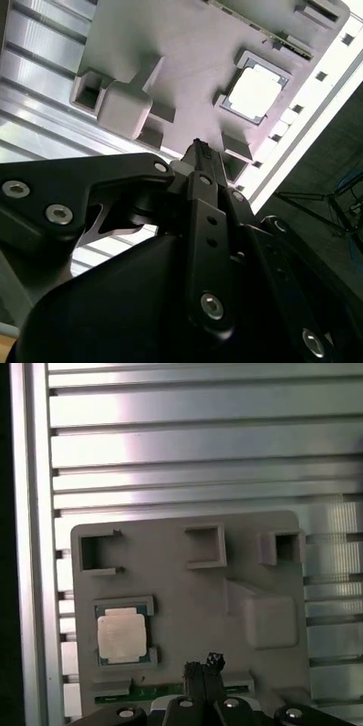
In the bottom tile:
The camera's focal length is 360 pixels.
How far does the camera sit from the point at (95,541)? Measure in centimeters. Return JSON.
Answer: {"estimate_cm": 34.3}
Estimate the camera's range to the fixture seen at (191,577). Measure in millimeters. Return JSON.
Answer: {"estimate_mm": 344}
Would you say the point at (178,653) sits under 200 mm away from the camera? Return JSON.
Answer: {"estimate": false}
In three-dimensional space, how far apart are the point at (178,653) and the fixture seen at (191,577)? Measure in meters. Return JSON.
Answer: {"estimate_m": 0.072}
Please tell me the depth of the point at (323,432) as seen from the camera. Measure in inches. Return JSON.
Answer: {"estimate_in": 14.0}
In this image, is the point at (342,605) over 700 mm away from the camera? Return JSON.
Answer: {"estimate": false}
